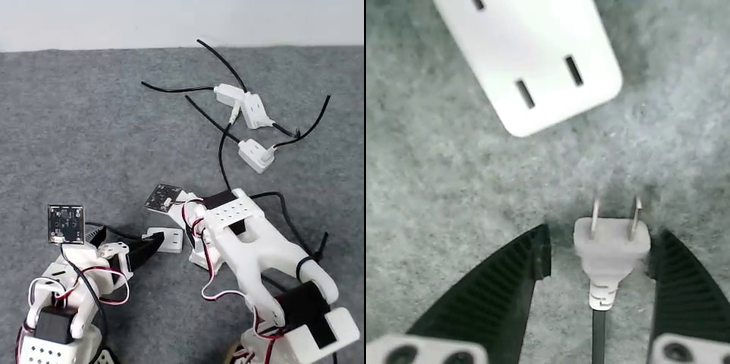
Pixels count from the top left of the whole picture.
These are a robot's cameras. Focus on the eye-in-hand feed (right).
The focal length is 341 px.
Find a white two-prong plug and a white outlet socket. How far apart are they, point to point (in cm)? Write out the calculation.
White two-prong plug: at (612, 244), depth ≈ 10.5 cm
White outlet socket: at (535, 61), depth ≈ 7.2 cm
Gap across the image ≈ 4.9 cm
Depth gap = 10.5 − 7.2 = 3.3 cm
Total distance = √(gap across the image² + depth gap²) = √(4.9² + 3.3²) = 5.9 cm
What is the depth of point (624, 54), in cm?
8.8
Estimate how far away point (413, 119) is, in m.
0.102
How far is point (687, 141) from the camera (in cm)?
9.9
